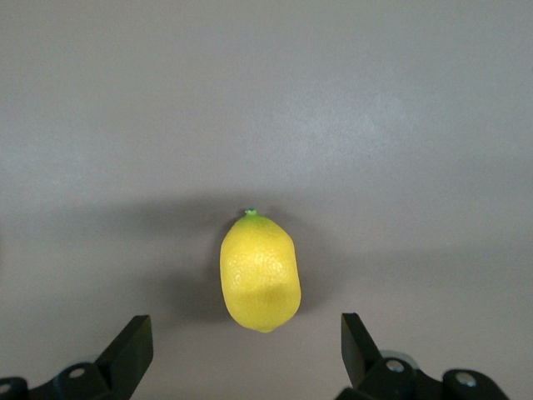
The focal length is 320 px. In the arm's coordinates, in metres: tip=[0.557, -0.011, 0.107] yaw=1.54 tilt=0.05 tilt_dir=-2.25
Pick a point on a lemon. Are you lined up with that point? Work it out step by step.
Lemon: at (260, 279)
Where the gripper would land: (254, 285)
Gap right in the picture ≈ 0.005 m
Gap up in the picture ≈ 0.003 m
Picture right, in the arm's axes = (cos(yaw), sin(yaw)) = (cos(1.54), sin(1.54)) = (0.031, 1.000)
Picture up, in the arm's axes = (-sin(yaw), cos(yaw)) = (-1.000, 0.031)
Move = gap right * picture right + gap up * picture up = 0.005 * (0.031, 1.000) + 0.003 * (-1.000, 0.031) = (-0.003, 0.005) m
New position = tip + move = (0.557, -0.011) + (-0.003, 0.005) = (0.554, -0.006) m
Length of the move = sqrt((-0.003)^2 + 0.005^2) = 0.006 m
Lined up (within 0.02 m)? 0.006 < 0.02, so yes
